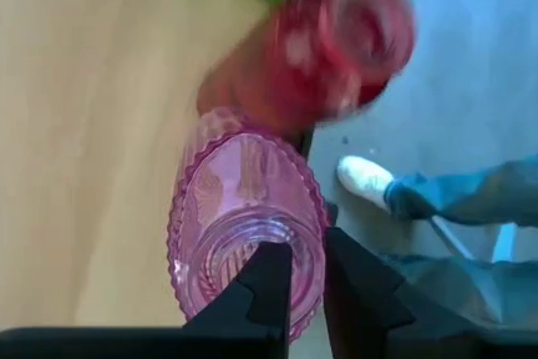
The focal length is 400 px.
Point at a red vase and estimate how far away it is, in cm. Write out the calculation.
Position in the image: (313, 65)
Edges: (266, 18), (356, 108)
Apparent span = sqrt((356 - 266)**2 + (108 - 18)**2) = 127 px
Real span ~ 4.7 cm
Distance from the camera = focal length * real span / apparent span = 400 * 4.7 / 127 = 14.8 cm
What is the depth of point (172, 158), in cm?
23.0
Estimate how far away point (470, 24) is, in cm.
154.7
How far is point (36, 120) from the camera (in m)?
0.205
